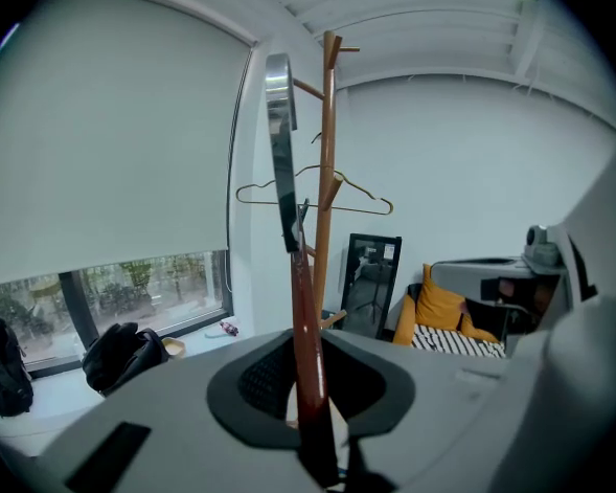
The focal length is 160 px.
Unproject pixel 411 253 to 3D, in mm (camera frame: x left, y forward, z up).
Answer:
(-952, 1309, -62)

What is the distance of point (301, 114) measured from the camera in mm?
1057

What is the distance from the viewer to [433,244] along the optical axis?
1198 millimetres

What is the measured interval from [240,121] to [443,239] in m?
1.818

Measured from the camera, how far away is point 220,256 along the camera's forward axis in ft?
3.250

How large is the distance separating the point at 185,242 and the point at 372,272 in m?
1.262

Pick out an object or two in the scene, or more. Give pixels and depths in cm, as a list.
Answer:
- coat stand (326,194): 30.7 cm

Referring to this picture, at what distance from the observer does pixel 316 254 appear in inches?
14.41

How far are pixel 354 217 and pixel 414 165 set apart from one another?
2.523 feet

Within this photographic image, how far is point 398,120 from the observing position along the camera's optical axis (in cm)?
122.7

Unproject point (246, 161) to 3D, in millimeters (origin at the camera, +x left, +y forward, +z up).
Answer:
(349, 808, 489)

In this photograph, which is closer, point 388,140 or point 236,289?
point 236,289

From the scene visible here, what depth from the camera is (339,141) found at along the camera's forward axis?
1.588m

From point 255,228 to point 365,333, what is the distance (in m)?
1.217

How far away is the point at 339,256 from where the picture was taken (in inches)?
65.88

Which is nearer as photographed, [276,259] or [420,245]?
[276,259]

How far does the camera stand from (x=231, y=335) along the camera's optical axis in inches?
33.92

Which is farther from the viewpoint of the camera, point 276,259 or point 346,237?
point 346,237
